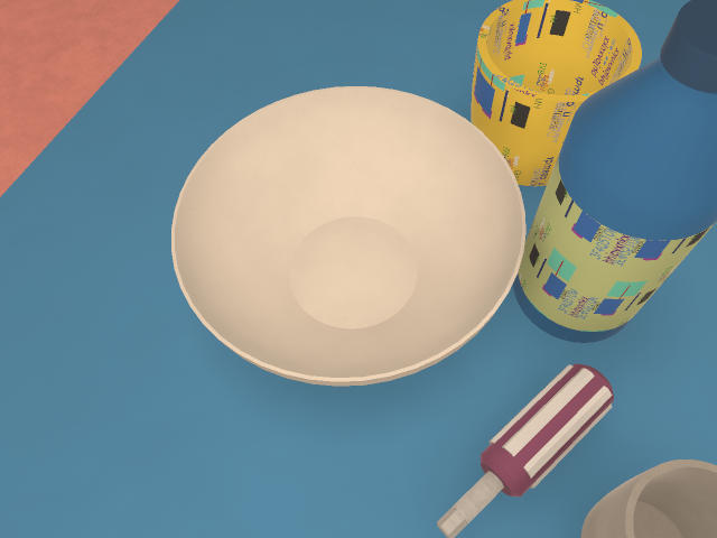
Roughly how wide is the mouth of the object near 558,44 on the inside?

~3 inches

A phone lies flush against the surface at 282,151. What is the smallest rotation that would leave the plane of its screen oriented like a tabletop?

~52°

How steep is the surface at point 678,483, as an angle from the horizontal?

~89°

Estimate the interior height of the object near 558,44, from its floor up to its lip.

~3 inches

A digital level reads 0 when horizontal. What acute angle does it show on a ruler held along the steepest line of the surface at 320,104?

~77°

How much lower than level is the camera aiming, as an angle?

~60°

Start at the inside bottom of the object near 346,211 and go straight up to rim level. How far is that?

~2 inches

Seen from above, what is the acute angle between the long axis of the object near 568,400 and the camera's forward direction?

~54°

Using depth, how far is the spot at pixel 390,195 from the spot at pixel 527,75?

~5 inches

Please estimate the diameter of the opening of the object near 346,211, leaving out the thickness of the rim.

~7 inches

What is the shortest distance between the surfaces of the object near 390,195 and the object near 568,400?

~2 inches

